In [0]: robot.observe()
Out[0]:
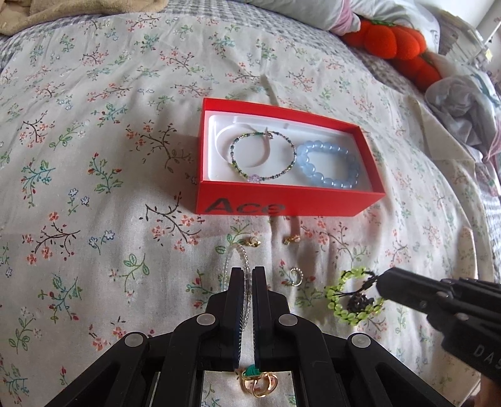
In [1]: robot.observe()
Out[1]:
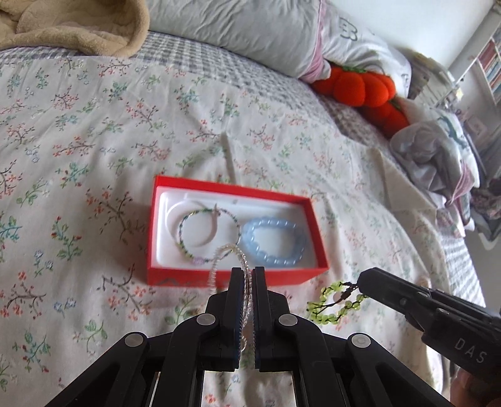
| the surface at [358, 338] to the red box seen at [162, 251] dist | 17.0 centimetres |
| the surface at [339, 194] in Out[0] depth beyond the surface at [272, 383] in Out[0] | 4.2 centimetres |
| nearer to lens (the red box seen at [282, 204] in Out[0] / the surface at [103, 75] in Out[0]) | The red box seen at [282, 204] in Out[0] |
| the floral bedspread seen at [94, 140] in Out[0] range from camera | 19.3 centimetres |
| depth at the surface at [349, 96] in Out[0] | 40.6 centimetres |
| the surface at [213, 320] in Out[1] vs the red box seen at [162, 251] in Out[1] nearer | The surface at [213, 320] in Out[1] |
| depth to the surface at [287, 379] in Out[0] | 15.4 centimetres |
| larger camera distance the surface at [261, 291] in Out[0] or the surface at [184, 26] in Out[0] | The surface at [184, 26] in Out[0] |
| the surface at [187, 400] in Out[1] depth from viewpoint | 4.1 centimetres |
